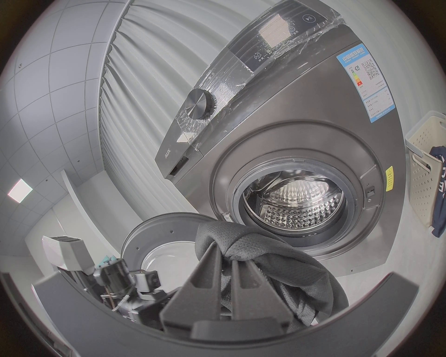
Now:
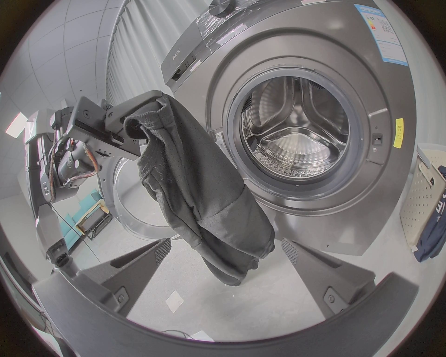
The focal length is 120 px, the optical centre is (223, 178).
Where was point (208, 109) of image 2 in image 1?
[213, 198]
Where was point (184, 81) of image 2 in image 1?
[183, 176]
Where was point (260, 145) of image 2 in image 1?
[262, 198]
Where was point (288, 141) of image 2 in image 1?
[287, 188]
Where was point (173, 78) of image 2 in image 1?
[171, 174]
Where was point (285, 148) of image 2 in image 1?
[287, 195]
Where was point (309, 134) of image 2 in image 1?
[305, 179]
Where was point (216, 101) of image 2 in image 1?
[218, 191]
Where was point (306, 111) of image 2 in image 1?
hidden
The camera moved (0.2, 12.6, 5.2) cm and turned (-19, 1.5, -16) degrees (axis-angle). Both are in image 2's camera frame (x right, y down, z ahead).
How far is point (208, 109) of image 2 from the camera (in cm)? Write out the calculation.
Match in image 1: (213, 198)
Lens distortion: too large to triangulate
Depth by eye: about 31.7 cm
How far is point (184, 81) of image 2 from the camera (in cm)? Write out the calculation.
Match in image 1: (183, 176)
Lens distortion: too large to triangulate
Depth by eye: about 28.6 cm
